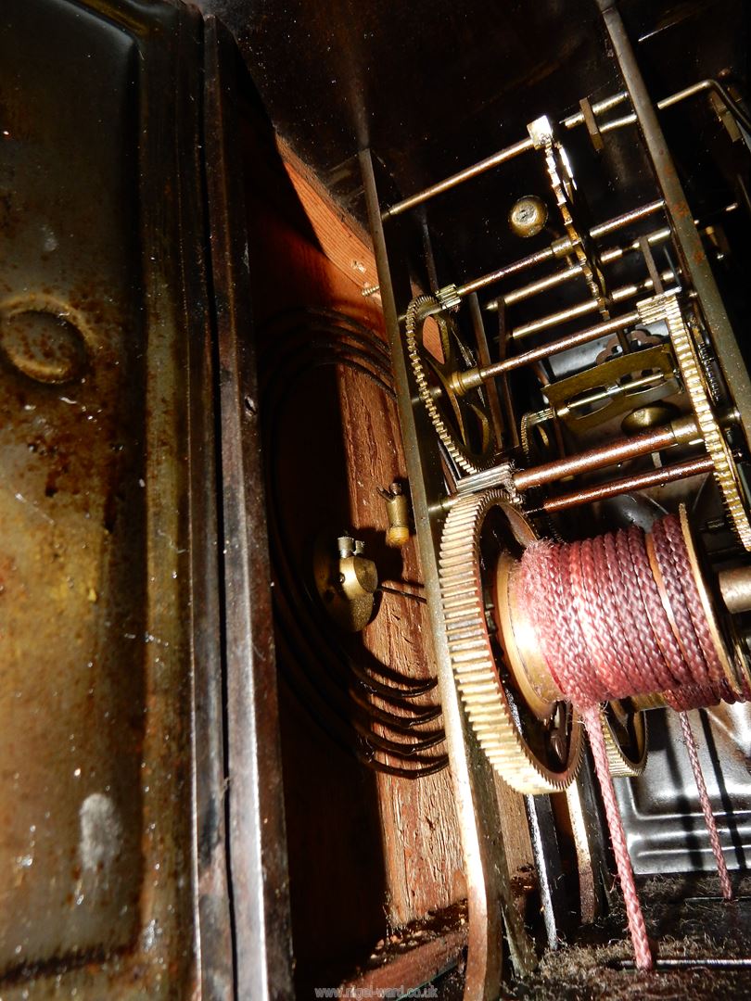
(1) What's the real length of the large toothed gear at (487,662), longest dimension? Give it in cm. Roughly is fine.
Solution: 6 centimetres.
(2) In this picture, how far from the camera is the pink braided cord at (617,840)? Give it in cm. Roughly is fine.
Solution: 17 centimetres.
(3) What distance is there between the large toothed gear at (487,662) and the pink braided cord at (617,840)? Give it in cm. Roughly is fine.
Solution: 5 centimetres.
